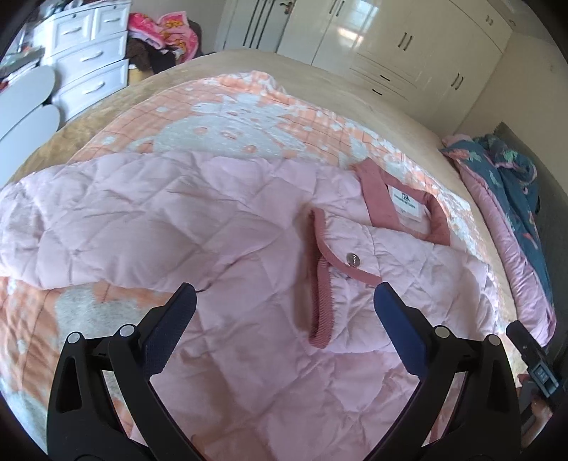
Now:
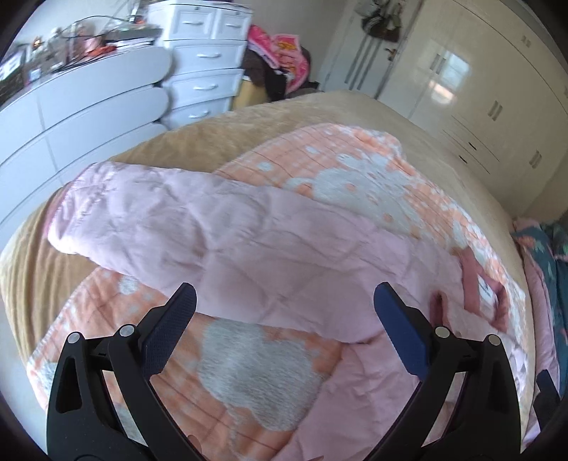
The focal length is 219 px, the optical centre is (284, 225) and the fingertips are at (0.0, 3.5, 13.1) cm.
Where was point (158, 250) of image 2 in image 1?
[13, 244]
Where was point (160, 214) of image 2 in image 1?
[17, 215]
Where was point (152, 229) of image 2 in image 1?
[10, 228]
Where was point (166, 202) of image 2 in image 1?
[21, 203]
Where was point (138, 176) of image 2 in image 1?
[8, 191]
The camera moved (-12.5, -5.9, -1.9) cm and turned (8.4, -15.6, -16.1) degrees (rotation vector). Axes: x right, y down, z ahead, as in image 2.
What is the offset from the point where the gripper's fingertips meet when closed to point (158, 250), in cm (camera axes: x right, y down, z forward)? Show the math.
Same point in image 1: (13, 244)
Lens distortion: too large to triangulate
Depth ~ 17.3 cm
Right of the camera ~ -11.3 cm
Down from the camera ~ 2.2 cm
Offset = (right, down, depth) - fingertips = (-11.3, 2.2, 17.3) - (0.0, 3.5, 13.1) = (-11.3, -1.3, 4.2) cm
Between the fingers? no
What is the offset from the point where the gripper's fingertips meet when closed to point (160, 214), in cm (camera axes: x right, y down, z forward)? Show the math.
Same point in image 1: (17, 215)
Lens distortion: too large to triangulate
Depth ~ 19.6 cm
Right of the camera ~ -12.4 cm
Down from the camera ~ -1.1 cm
Offset = (right, down, depth) - fingertips = (-12.4, -1.1, 19.6) - (0.0, 3.5, 13.1) = (-12.4, -4.6, 6.5) cm
Between the fingers? no
